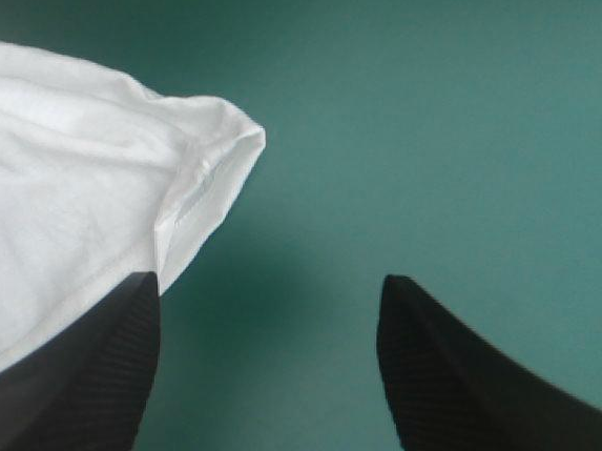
**how far sideways is the white T-shirt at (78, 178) from the tool tip**
7.7 centimeters left

**Along the direction of approach, how far does the white T-shirt lie ahead of the tips?**
About 9.4 centimeters

